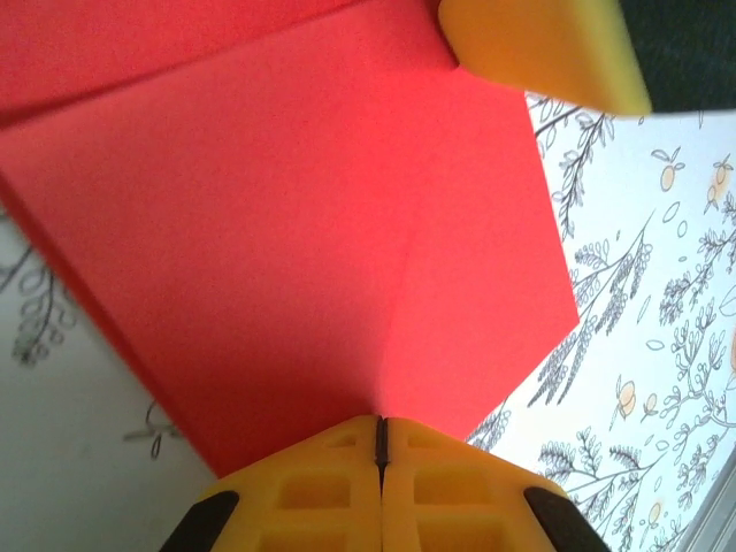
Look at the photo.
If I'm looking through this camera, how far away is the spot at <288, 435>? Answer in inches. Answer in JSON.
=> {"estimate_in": 3.3}
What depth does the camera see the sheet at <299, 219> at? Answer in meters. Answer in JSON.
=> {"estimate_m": 0.078}
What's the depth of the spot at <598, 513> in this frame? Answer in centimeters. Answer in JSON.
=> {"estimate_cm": 15.6}
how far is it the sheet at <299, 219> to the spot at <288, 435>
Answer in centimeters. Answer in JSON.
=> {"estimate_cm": 4.0}
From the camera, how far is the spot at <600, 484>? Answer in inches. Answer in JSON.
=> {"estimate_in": 6.1}
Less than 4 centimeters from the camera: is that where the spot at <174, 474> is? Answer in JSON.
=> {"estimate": false}
